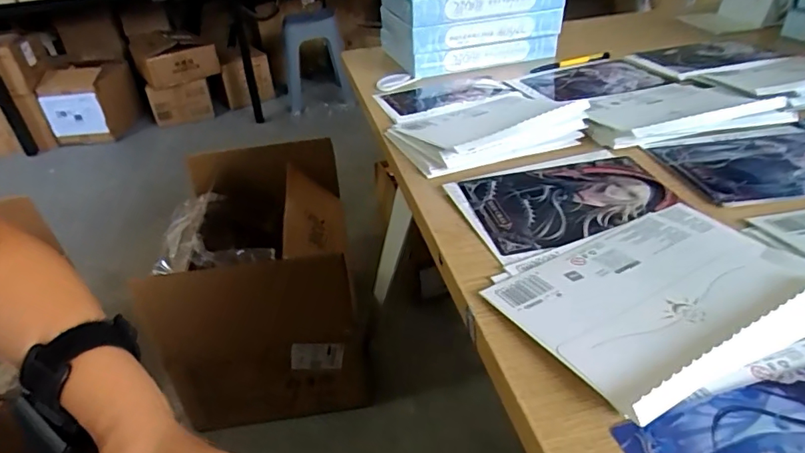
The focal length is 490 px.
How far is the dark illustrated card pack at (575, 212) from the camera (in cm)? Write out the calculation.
Opposite edges: (471, 228), (663, 185)
Physical size ≈ 17.5 cm
Size in pixels = √((663 − 471)² + (228 − 185)²) = 197 px
Depth = focal length × physical size ÷ size in pixels = 490 × 17.5 ÷ 197 = 43.5 cm
